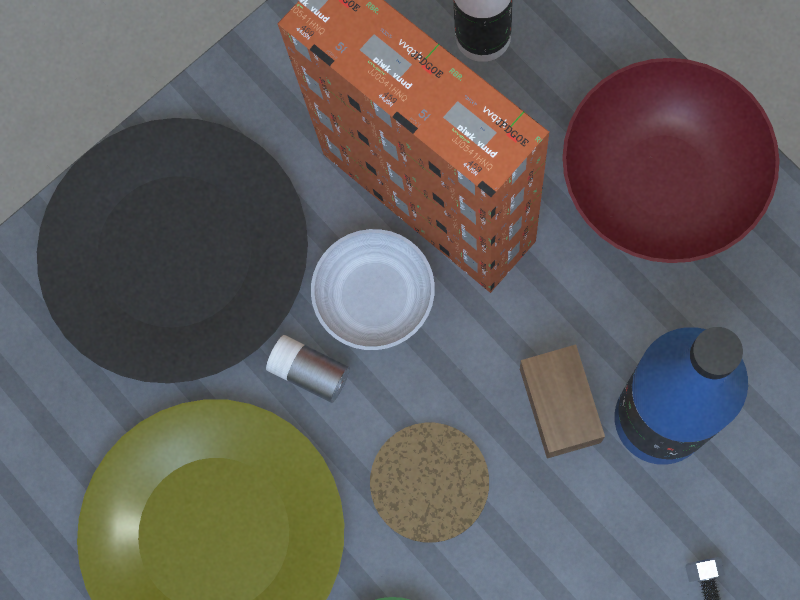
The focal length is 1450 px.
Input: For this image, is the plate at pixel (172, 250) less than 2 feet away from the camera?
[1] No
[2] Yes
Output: 1
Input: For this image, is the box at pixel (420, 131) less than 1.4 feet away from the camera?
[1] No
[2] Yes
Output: 1
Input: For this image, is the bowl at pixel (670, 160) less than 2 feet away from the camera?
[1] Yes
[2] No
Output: 2
